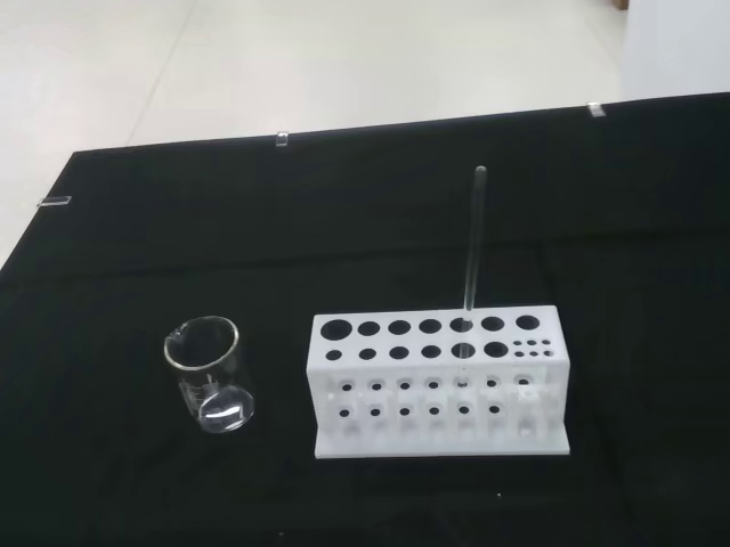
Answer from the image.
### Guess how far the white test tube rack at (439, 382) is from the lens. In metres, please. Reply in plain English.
From the lens, the white test tube rack at (439, 382) is about 0.620 metres away.

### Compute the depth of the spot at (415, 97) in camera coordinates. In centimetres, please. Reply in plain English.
From the lens, the spot at (415, 97) is about 268.6 centimetres away.

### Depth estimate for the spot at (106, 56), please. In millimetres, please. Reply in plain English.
The range from the camera to the spot at (106, 56) is 3283 millimetres.

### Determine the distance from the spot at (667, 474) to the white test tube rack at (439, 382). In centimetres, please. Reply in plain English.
Taking depth into account, the spot at (667, 474) and the white test tube rack at (439, 382) are 20.7 centimetres apart.

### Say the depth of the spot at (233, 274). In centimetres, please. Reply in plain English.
Relative to the camera, the spot at (233, 274) sits at a depth of 87.1 centimetres.

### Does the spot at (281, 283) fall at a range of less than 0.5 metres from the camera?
nope

